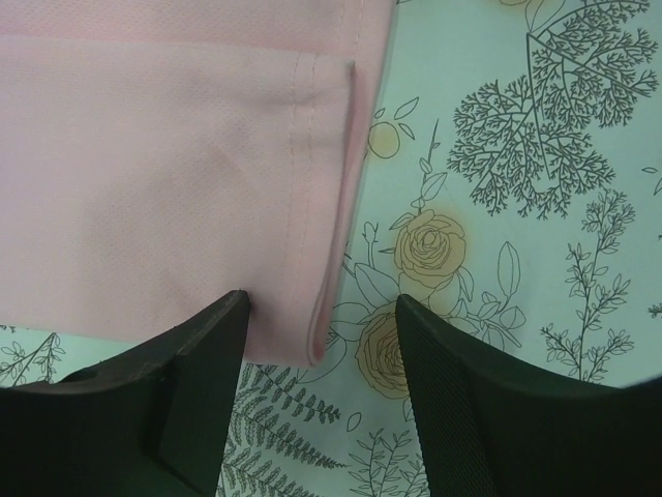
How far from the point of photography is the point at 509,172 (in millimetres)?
144

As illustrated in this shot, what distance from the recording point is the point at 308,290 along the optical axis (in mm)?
148

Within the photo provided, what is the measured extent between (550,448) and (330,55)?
130 millimetres

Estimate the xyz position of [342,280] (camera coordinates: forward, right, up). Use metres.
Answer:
(0.152, 0.007, -0.010)

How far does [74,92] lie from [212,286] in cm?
8.5

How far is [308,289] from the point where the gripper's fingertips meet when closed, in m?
0.006

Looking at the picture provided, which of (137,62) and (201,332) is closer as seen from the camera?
(201,332)

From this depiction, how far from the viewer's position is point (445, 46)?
138 mm

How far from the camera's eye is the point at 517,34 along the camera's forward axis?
0.447 ft

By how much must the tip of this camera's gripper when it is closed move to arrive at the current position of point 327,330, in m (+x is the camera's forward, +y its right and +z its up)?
(0.005, 0.003, -0.012)

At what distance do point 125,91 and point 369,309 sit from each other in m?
0.118

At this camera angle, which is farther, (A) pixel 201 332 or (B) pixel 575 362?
(B) pixel 575 362

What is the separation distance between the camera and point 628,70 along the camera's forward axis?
5.39 inches

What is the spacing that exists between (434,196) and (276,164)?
0.190 feet

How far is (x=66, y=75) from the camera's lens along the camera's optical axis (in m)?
0.143

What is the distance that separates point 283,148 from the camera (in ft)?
0.475

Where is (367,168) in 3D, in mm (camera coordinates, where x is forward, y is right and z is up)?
(145, 16, 30)

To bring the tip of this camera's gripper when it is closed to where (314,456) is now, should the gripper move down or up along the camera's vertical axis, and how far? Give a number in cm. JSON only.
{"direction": "down", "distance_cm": 6.5}

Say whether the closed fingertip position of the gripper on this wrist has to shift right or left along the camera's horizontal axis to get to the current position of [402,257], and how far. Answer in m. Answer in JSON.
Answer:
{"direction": "right", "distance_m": 0.031}

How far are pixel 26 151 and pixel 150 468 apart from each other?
13.4cm

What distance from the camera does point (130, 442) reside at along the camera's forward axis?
0.201 feet

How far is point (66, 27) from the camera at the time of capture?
0.140 metres

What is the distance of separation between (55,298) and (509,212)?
0.571 ft

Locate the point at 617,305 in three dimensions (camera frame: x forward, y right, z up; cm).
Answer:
(15.0, 11.0, -2.0)
